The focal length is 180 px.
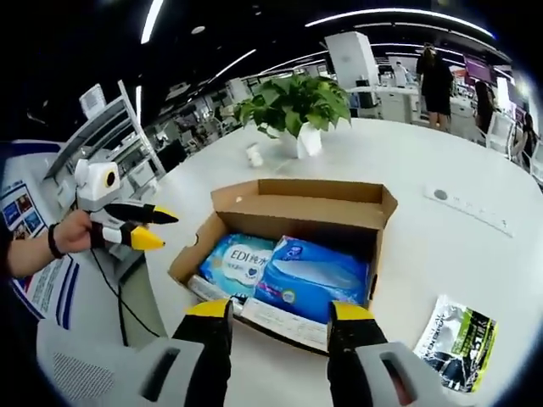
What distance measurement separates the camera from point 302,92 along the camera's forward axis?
432 mm

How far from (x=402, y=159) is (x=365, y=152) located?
13.3 cm

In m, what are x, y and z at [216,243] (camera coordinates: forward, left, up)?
(0.338, 0.123, -0.051)

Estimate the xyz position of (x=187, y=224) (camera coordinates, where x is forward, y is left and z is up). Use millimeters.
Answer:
(516, 288, -19)

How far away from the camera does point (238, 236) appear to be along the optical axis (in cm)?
34.9

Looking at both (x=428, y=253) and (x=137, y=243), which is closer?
(x=137, y=243)

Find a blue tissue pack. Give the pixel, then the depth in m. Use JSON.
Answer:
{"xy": [316, 276], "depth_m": 0.199}

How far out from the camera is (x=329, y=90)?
448 mm

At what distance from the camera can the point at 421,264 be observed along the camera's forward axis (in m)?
0.22

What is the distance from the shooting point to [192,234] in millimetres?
465

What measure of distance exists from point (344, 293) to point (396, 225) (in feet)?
0.66

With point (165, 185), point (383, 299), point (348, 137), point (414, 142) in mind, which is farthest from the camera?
point (165, 185)

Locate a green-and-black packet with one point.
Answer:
[458, 337]

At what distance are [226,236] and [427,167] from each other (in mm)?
572

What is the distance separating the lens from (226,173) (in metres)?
0.72

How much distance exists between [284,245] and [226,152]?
37.31 inches

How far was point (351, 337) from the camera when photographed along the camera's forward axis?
61 mm

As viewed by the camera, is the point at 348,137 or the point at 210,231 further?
the point at 348,137

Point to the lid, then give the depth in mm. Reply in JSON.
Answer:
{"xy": [305, 192], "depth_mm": 396}

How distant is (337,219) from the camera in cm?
23.7
